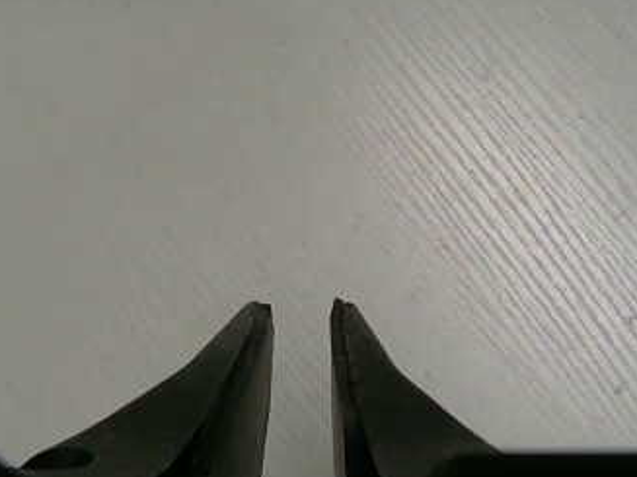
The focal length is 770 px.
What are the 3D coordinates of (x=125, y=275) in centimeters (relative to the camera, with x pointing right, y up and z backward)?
(-7.4, -1.4, -29.6)

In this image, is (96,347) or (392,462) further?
(96,347)

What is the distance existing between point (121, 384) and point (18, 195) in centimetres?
9.0

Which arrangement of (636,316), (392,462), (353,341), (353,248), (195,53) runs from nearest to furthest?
(392,462), (353,341), (636,316), (353,248), (195,53)

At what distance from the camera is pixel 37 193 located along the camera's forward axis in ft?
1.02

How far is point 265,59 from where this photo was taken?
0.986 feet

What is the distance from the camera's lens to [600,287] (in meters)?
0.26

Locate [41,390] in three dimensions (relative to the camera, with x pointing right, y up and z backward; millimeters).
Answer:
(-106, -59, -295)

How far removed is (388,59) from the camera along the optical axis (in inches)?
11.44

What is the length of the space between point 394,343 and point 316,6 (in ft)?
0.44

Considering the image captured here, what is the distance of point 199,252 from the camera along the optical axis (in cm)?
29.2

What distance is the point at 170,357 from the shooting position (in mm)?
287

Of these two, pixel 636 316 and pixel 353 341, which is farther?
pixel 636 316

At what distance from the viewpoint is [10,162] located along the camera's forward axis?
315 mm

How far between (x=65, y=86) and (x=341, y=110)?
0.12 meters

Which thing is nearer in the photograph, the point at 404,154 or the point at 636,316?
the point at 636,316

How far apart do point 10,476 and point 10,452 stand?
0.28 m

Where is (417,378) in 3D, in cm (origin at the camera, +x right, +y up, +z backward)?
(3.5, -4.9, -26.8)

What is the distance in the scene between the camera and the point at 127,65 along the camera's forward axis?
31.2 centimetres

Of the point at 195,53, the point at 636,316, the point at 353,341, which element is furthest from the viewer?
the point at 195,53

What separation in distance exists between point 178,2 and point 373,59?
85 millimetres

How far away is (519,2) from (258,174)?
0.12 meters

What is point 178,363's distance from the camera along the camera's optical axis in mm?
286
